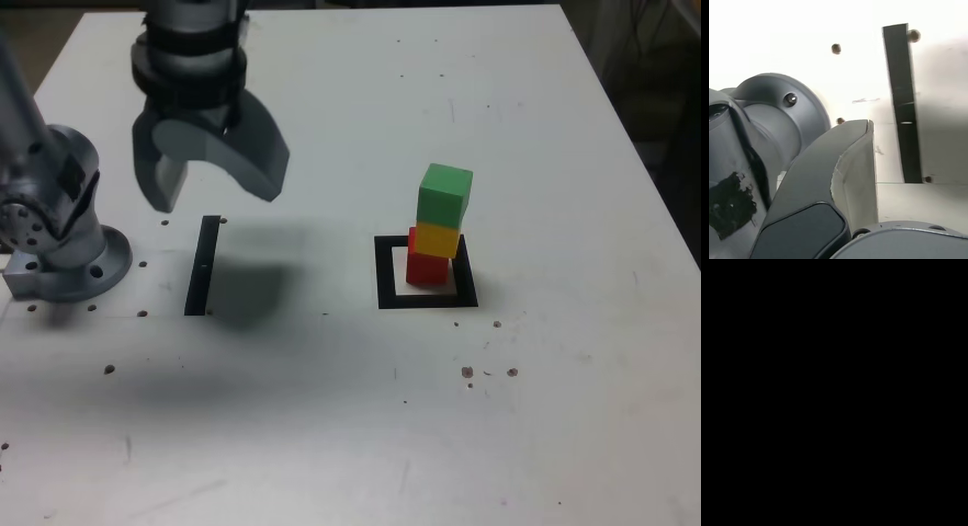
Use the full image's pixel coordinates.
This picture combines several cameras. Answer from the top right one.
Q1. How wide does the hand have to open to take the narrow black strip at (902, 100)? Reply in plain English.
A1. 18 mm, roughly.

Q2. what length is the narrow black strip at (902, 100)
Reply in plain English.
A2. Looks like 149 mm.

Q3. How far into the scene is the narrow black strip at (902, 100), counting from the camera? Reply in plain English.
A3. 216 mm from the camera.

